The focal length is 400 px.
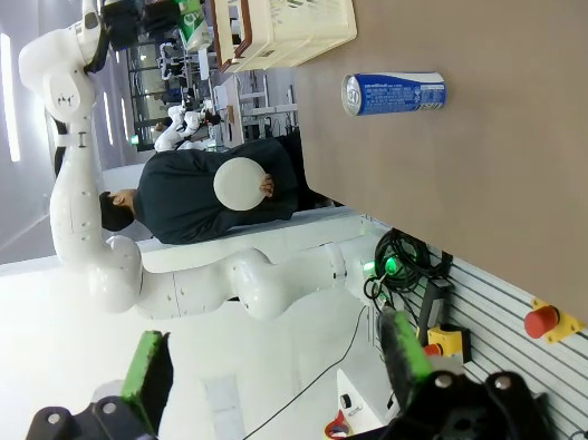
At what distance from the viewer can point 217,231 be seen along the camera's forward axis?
1.837 metres

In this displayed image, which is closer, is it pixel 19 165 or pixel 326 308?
pixel 326 308

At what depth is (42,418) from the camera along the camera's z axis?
0.269ft

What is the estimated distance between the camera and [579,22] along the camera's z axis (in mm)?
270

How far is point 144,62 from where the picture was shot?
5.319 m

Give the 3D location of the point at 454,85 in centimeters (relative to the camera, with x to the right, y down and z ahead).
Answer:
(20.8, -17.3, 47.3)

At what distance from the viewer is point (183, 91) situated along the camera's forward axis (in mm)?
5202

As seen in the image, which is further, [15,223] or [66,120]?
[15,223]

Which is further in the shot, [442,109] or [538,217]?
[442,109]

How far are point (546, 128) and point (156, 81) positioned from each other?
5.859 m

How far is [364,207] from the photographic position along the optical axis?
80.6 cm

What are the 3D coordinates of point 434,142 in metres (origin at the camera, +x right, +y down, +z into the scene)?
(0.200, -0.110, 0.543)

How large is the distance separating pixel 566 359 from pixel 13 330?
2.222 metres

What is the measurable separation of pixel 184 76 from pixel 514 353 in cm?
558.7

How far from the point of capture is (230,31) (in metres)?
0.946

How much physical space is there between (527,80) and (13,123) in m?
3.546

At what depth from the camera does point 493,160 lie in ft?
1.430

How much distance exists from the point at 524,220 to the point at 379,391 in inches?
31.45

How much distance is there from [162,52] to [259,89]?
2.068 m

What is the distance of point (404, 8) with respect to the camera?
0.527 m

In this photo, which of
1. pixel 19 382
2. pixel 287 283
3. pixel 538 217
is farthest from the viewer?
pixel 19 382

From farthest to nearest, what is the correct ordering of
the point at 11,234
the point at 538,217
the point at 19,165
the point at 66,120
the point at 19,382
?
the point at 19,165 > the point at 11,234 > the point at 19,382 > the point at 66,120 > the point at 538,217

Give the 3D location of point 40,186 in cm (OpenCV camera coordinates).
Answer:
(-229.7, -30.4, 316.4)
